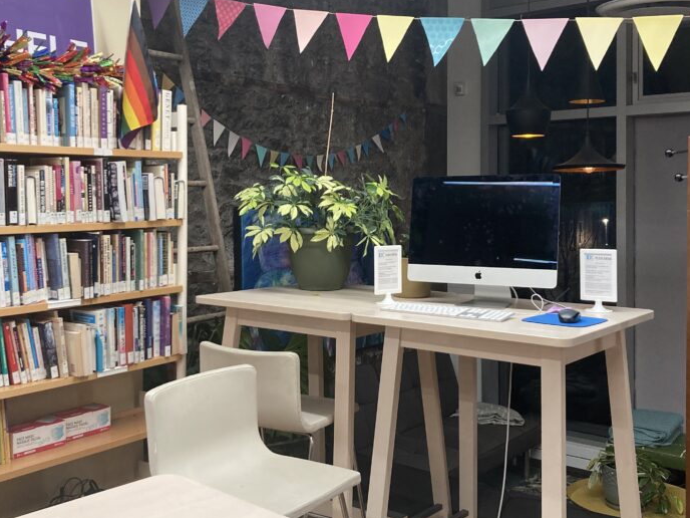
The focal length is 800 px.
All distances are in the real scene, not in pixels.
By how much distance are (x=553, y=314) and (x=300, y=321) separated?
0.90m

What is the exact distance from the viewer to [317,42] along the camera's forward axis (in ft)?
15.7

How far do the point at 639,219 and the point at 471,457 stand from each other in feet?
9.44

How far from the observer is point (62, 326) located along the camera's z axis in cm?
295

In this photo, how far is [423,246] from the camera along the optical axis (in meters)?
2.92

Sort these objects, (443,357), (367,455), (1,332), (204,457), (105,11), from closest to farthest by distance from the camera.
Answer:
1. (204,457)
2. (1,332)
3. (105,11)
4. (367,455)
5. (443,357)

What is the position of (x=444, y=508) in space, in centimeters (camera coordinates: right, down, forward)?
(39, 97, 317)

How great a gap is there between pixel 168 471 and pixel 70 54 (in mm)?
1599

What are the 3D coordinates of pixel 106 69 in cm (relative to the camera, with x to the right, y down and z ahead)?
(-93, -74, 306)

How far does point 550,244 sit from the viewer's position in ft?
8.70

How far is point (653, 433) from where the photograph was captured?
448 centimetres

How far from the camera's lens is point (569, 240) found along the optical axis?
5.52 metres

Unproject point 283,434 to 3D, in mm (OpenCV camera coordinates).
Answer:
(-303, 855, 3956)

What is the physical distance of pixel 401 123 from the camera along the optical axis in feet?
17.9

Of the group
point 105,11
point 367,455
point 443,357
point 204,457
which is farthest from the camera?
point 443,357

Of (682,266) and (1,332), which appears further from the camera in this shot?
(682,266)

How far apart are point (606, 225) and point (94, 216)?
11.8 feet

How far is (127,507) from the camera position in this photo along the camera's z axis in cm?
157

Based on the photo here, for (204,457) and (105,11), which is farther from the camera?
(105,11)

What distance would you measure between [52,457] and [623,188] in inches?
153

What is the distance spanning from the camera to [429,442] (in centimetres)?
318

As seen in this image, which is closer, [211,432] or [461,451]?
[211,432]

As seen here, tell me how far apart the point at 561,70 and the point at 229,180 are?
2642mm
